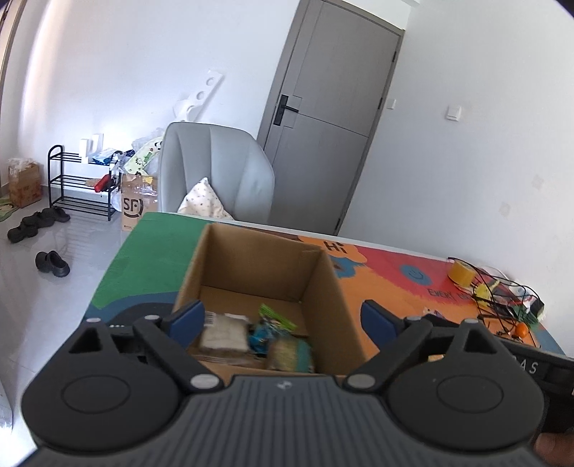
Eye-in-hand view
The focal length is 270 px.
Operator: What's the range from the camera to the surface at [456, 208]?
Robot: Approx. 1108 mm
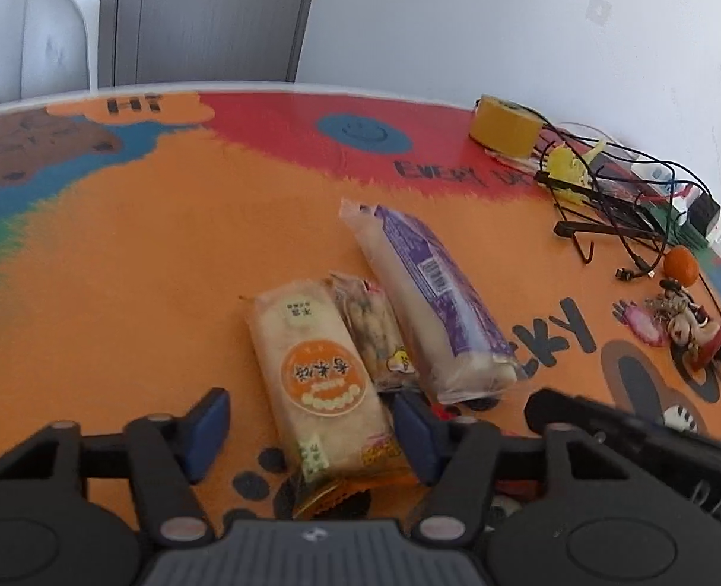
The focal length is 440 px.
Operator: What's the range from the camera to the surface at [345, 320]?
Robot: Approx. 184 mm
